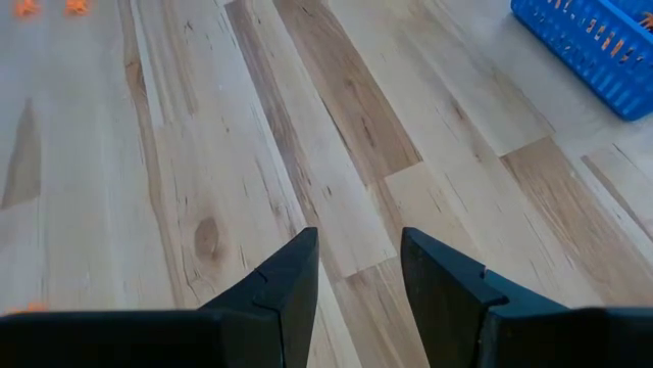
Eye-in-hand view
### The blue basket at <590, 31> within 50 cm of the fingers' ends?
yes

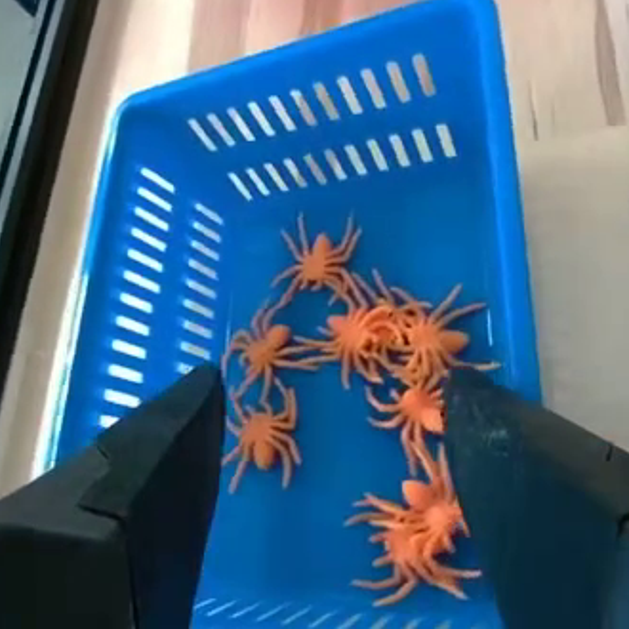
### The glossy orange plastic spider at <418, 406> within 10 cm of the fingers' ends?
yes

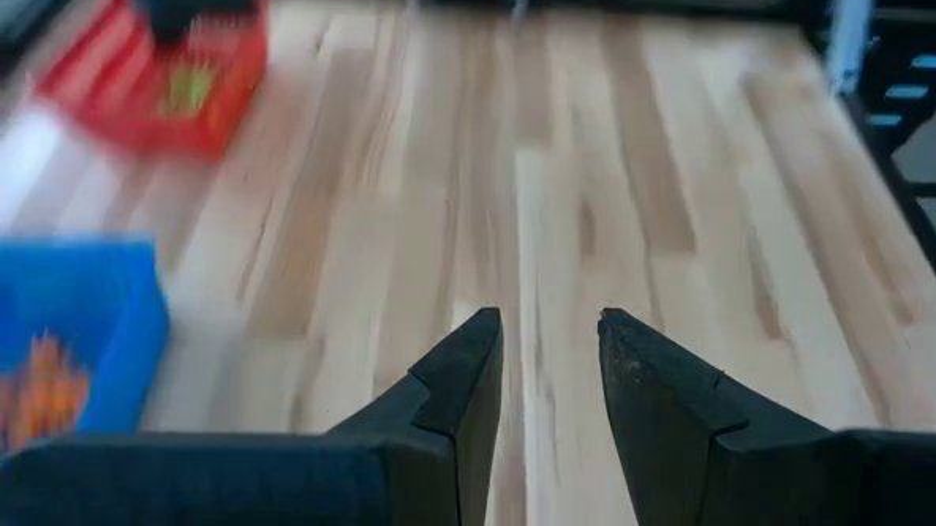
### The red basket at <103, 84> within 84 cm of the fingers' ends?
yes

